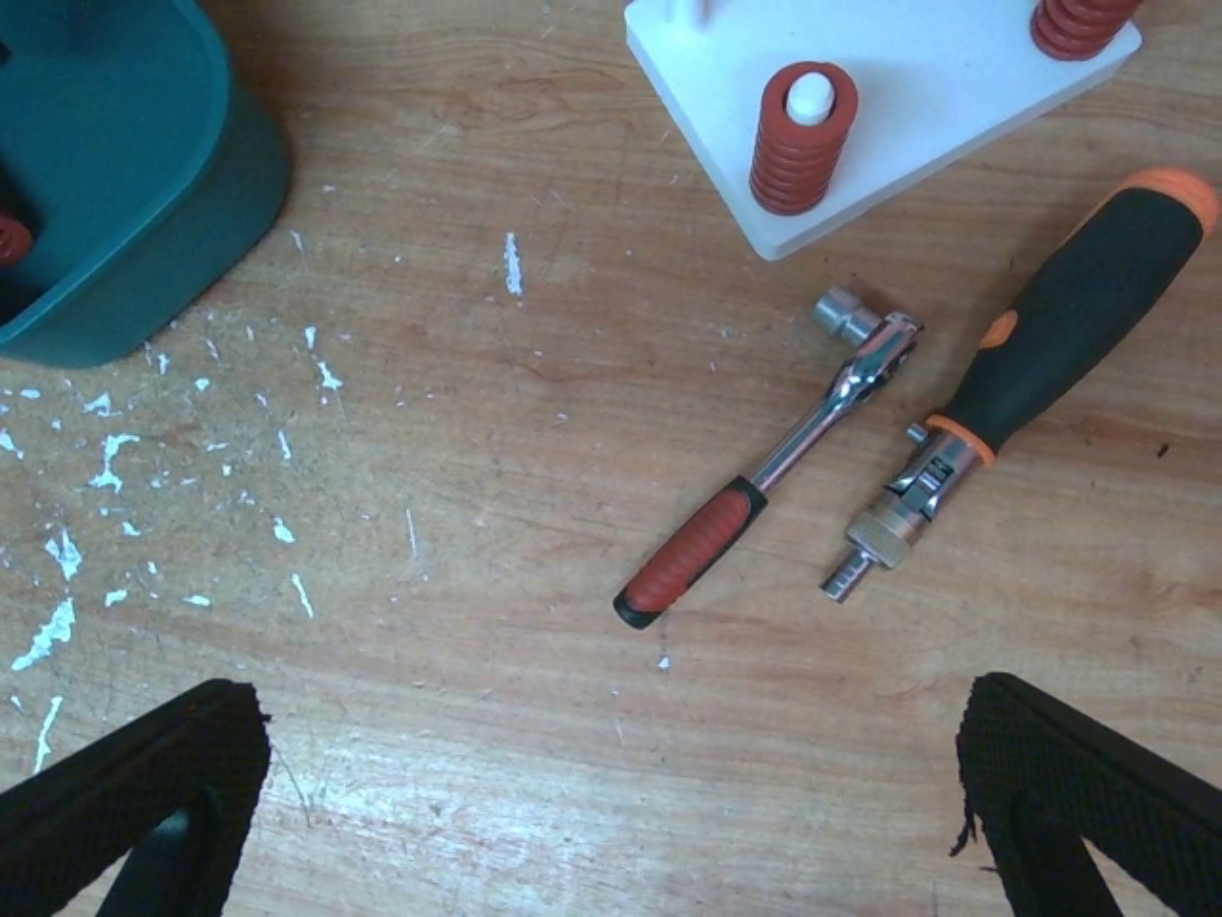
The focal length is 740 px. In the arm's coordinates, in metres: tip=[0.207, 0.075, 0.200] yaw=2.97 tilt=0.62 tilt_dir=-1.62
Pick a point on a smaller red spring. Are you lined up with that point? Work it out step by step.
Smaller red spring: pixel (1072, 29)
Going straight down, the gripper lands at: (662, 619)
Gap right in the picture ≈ 0.149 m
Gap up in the picture ≈ 0.206 m
Picture right, in the arm's axes = (cos(yaw), sin(yaw)) = (cos(2.97), sin(2.97)) = (-0.985, 0.171)
Picture up, in the arm's axes = (-sin(yaw), cos(yaw)) = (-0.171, -0.985)
Move = gap right × picture right + gap up × picture up = 0.149 × (-0.985, 0.171) + 0.206 × (-0.171, -0.985) = (-0.182, -0.177) m
Target = tip + move = (0.207, 0.075) + (-0.182, -0.177) = (0.025, -0.102) m
Distance to move = √((-0.182)² + (-0.177)²) = 0.254 m
Lined up (within 0.02 m)? 0.254 ≥ 0.02, so no
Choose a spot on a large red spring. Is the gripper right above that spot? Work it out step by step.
Large red spring: pixel (795, 161)
Going straight down, the gripper lands at: (662, 619)
Gap right in the picture ≈ 0.047 m
Gap up in the picture ≈ 0.149 m
Picture right, in the arm's axes = (cos(yaw), sin(yaw)) = (cos(2.97), sin(2.97)) = (-0.985, 0.171)
Picture up, in the arm's axes = (-sin(yaw), cos(yaw)) = (-0.171, -0.985)
Move = gap right × picture right + gap up × picture up = 0.047 × (-0.985, 0.171) + 0.149 × (-0.171, -0.985) = (-0.072, -0.139) m
Target = tip + move = (0.207, 0.075) + (-0.072, -0.139) = (0.135, -0.064) m
Distance to move = √((-0.072)² + (-0.139)²) = 0.157 m
Lined up (within 0.02 m)? 0.157 ≥ 0.02, so no
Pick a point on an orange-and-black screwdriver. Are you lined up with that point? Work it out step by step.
Orange-and-black screwdriver: pixel (1104, 277)
Going straight down, the gripper lands at: (662, 619)
Gap right in the picture ≈ 0.150 m
Gap up in the picture ≈ 0.113 m
Picture right, in the arm's axes = (cos(yaw), sin(yaw)) = (cos(2.97), sin(2.97)) = (-0.985, 0.171)
Picture up, in the arm's axes = (-sin(yaw), cos(yaw)) = (-0.171, -0.985)
Move = gap right × picture right + gap up × picture up = 0.150 × (-0.985, 0.171) + 0.113 × (-0.171, -0.985) = (-0.167, -0.086) m
Target = tip + move = (0.207, 0.075) + (-0.167, -0.086) = (0.040, -0.011) m
Distance to move = √((-0.167)² + (-0.086)²) = 0.188 m
Lined up (within 0.02 m)? 0.188 ≥ 0.02, so no
